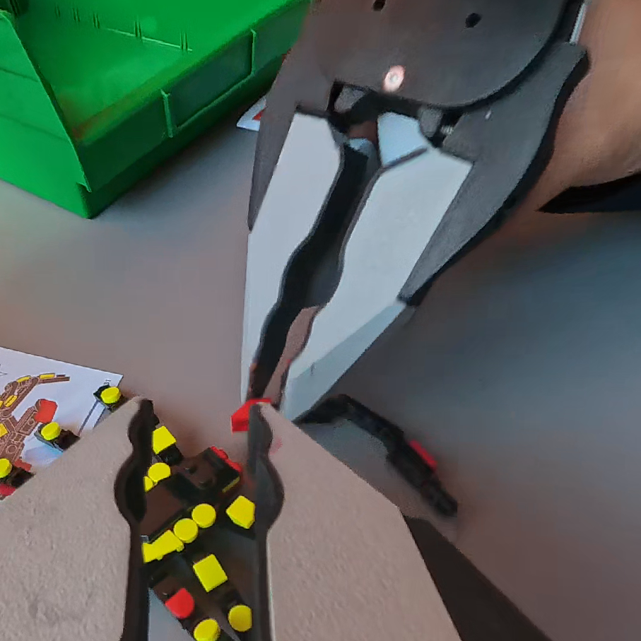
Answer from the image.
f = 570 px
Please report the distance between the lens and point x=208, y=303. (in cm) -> About 28.0 cm
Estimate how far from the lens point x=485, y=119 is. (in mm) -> About 187 mm
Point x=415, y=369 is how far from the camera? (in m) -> About 0.256 m
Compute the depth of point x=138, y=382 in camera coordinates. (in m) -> About 0.241 m
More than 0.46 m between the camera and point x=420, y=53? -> No
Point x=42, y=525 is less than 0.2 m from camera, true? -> Yes
